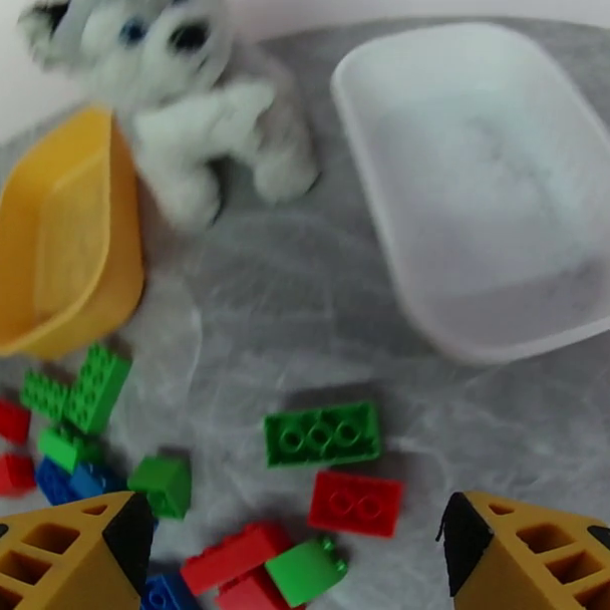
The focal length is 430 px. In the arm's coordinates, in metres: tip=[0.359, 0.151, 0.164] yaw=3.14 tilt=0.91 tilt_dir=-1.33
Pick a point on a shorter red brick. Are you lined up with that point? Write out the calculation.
Shorter red brick: pixel (356, 501)
Spot straight below the gripper: (373, 492)
Error right in the picture ≈ -0.010 m
Error up in the picture ≈ -0.005 m
Picture right, in the arm's axes = (cos(yaw), sin(yaw)) = (cos(3.14), sin(3.14)) = (-1.000, 0.002)
Picture up, in the arm's axes = (-sin(yaw), cos(yaw)) = (-0.002, -1.000)
Move = error right · picture right + error up · picture up = -0.010 · (-1.000, 0.002) + (-0.005) · (-0.002, -1.000) = (0.010, 0.005) m
New position = tip + move = (0.359, 0.151) + (0.010, 0.005) = (0.369, 0.156) m
Length of the move = √(0.010² + 0.005²) = 0.011 m
Lined up (within 0.02 m)? 0.011 < 0.02, so yes
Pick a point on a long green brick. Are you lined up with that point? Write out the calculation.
Long green brick: pixel (322, 433)
Spot straight below the gripper: (373, 492)
Error right in the picture ≈ -0.028 m
Error up in the picture ≈ 0.034 m
Picture right, in the arm's axes = (cos(yaw), sin(yaw)) = (cos(3.14), sin(3.14)) = (-1.000, 0.002)
Picture up, in the arm's axes = (-sin(yaw), cos(yaw)) = (-0.002, -1.000)
Move = error right · picture right + error up · picture up = -0.028 · (-1.000, 0.002) + 0.034 · (-0.002, -1.000) = (0.028, -0.034) m
New position = tip + move = (0.359, 0.151) + (0.028, -0.034) = (0.387, 0.117) m
Length of the move = √(0.028² + (-0.034)²) = 0.044 m
Lined up (within 0.02 m)? 0.044 ≥ 0.02, so no
